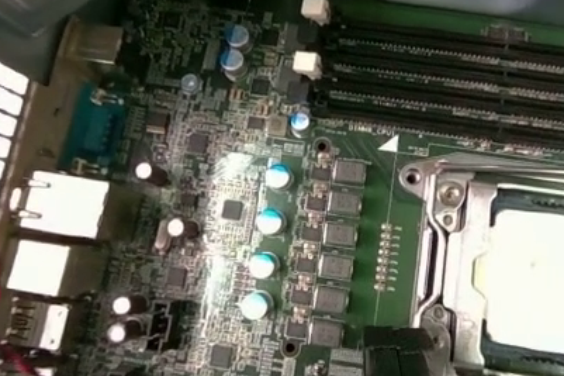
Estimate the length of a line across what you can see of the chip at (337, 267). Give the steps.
Real size ≈ 1.1 cm
Endpoints: (318, 267), (353, 267)
Size in the image = 353 − 318 = 35 px
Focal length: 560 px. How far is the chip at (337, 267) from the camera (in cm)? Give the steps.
Distance = focal length × real size / size in the image = 560 × 1.1 / 35 = 17.6 cm
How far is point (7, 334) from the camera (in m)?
0.16
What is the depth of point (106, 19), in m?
0.19
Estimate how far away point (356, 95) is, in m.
0.20
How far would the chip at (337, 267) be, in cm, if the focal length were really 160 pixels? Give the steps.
Distance = focal length × real size / size in the image = 160 × 1.1 / 35 = 5.0 cm
